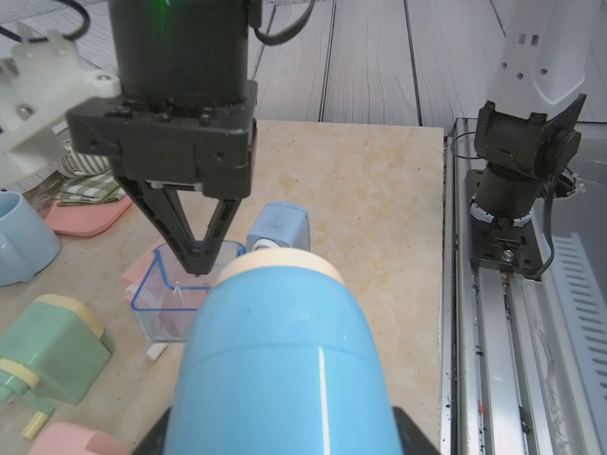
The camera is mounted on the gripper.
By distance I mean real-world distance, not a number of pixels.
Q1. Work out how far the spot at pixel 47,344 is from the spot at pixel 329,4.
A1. 675 mm.

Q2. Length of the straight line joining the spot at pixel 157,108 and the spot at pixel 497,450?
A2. 307 mm.

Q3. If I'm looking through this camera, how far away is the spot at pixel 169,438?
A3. 68 mm.

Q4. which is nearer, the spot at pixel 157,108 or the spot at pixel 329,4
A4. The spot at pixel 157,108.

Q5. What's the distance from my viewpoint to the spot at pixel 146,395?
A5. 266 mm.

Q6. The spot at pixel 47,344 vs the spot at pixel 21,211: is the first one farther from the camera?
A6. No.

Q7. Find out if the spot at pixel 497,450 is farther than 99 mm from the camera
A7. Yes.

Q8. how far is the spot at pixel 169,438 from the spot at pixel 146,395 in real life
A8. 248 mm.

